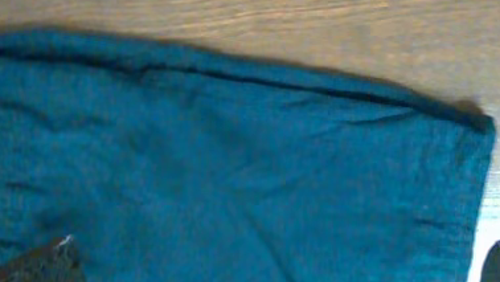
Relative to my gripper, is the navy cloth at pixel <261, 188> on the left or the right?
left

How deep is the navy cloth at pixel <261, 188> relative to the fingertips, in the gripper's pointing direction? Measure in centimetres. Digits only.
21.7

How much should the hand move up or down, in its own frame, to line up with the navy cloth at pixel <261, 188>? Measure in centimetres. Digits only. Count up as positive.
-13.7

